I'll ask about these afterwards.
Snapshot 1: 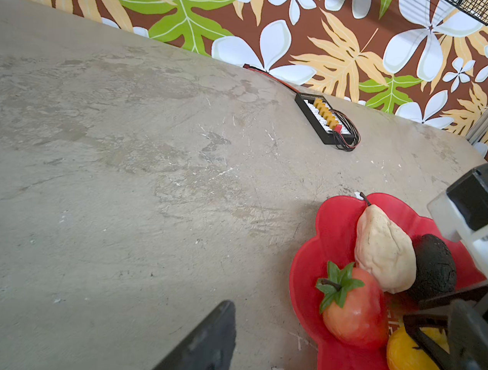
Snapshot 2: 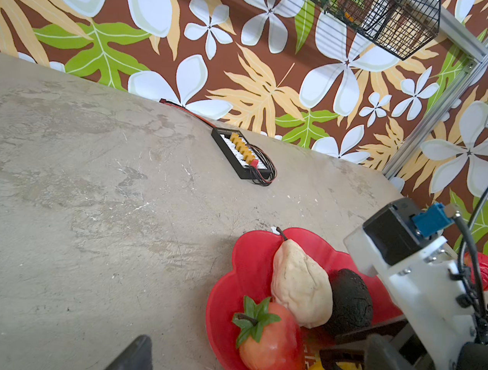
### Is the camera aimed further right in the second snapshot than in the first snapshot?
yes

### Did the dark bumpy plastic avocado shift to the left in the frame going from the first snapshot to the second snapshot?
yes

